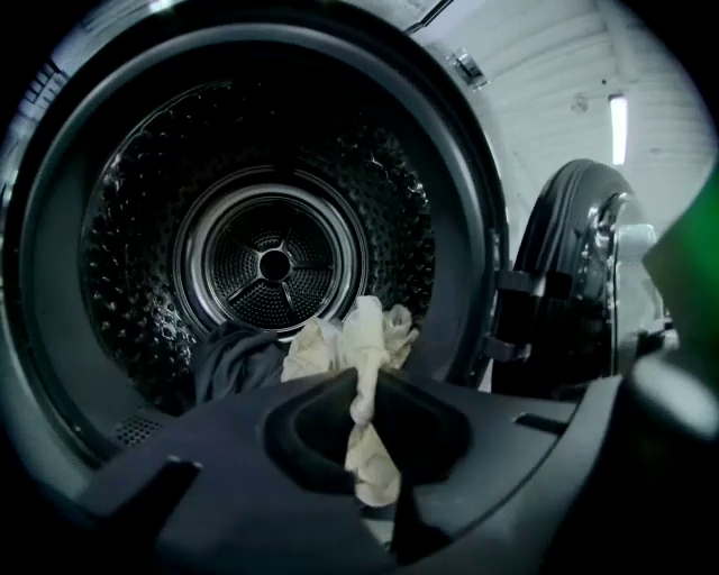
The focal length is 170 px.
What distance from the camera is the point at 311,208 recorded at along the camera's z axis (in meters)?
0.49

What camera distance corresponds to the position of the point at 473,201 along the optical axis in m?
0.12

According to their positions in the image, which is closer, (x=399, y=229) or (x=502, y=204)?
(x=502, y=204)

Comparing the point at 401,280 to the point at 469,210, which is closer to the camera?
the point at 469,210

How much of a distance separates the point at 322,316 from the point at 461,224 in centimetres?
48.7

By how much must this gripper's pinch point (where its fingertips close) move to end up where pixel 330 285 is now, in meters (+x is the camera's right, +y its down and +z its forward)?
(-0.102, -0.054, 0.444)

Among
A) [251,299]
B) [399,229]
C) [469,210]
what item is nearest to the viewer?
[469,210]

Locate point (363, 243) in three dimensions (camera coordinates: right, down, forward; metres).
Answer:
(0.013, -0.139, 0.537)

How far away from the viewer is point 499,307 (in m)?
0.14

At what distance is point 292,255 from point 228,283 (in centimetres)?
21.1

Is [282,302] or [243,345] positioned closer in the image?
[243,345]

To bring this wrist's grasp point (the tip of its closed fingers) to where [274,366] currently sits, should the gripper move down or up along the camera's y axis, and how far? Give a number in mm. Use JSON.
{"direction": "down", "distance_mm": 44}

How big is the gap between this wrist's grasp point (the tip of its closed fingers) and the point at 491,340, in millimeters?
127

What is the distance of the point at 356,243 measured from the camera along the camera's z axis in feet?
1.76

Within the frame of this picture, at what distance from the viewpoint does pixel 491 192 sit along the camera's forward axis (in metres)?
0.13

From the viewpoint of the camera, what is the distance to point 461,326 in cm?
14.7

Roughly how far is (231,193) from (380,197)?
16.28 inches

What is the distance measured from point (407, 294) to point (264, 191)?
19.40 inches

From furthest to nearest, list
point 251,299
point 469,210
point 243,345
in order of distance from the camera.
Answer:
1. point 251,299
2. point 243,345
3. point 469,210

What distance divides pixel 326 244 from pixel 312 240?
0.04 m

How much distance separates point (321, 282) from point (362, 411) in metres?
0.48

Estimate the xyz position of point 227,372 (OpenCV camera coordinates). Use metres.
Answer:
(-0.147, 0.096, 0.149)

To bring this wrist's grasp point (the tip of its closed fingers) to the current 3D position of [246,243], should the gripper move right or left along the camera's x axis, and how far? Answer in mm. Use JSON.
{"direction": "left", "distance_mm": 338}

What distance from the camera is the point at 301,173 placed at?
1.440 ft

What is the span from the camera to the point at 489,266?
138mm

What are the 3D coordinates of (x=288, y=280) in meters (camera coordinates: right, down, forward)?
(-0.219, -0.018, 0.499)

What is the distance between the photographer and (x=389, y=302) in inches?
17.63
